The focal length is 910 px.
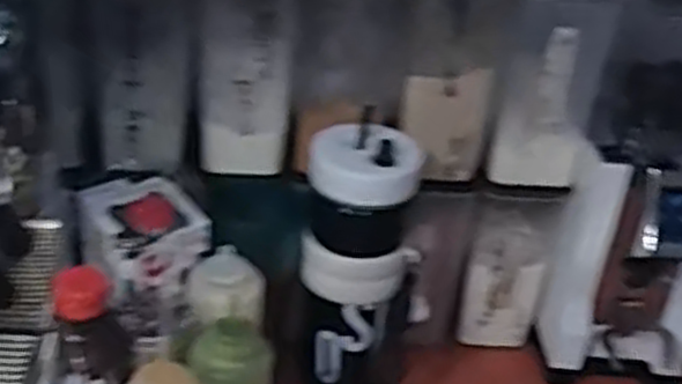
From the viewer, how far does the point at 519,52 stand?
0.75 m

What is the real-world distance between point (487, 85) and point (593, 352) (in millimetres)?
269

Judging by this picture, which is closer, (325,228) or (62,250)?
(62,250)

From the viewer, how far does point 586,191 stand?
0.80m

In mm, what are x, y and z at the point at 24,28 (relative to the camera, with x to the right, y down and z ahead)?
(-212, -110, 603)

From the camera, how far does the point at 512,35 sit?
2.445 ft

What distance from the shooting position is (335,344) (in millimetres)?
767

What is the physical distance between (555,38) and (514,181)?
0.13 m

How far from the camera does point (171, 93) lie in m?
0.75

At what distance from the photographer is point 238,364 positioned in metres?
0.62

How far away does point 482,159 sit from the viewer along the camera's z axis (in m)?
0.80

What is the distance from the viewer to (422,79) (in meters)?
0.76

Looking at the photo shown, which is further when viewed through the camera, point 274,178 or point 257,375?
point 274,178

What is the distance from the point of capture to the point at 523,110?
77.1 centimetres

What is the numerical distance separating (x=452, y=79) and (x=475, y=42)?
3.5 cm

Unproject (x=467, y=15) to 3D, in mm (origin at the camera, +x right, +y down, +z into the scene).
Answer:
(97, -136, 723)

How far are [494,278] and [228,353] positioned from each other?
12.58 inches

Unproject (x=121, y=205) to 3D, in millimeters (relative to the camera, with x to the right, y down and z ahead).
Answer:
(-171, 10, 698)

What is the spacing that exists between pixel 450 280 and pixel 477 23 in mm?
253

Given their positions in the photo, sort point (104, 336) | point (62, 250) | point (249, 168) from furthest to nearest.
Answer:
point (249, 168)
point (62, 250)
point (104, 336)

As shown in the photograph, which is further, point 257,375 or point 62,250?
point 62,250

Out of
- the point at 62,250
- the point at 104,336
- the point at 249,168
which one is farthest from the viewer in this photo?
the point at 249,168

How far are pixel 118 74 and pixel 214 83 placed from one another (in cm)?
8.0
